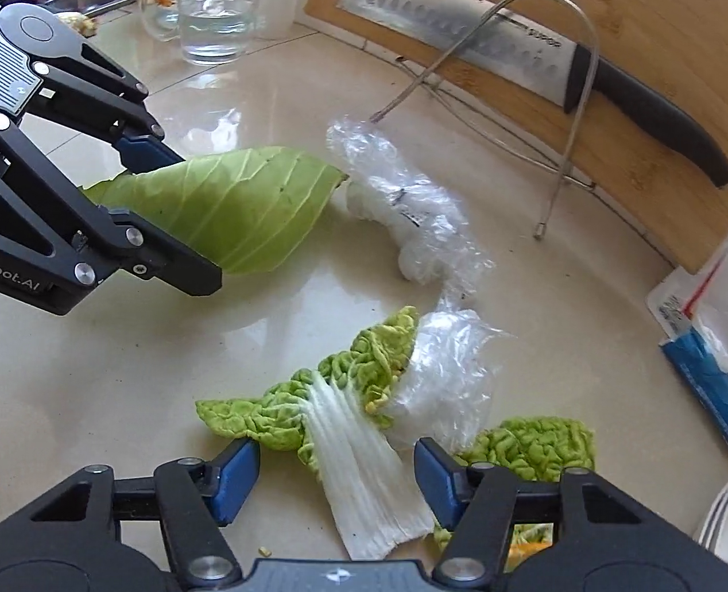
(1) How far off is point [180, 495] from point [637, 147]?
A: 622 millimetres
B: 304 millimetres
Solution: B
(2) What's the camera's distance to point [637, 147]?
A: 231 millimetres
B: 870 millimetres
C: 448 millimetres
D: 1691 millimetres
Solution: A
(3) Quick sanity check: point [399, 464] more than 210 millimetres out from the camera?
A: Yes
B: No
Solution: B
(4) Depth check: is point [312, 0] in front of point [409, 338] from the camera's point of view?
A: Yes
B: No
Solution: B
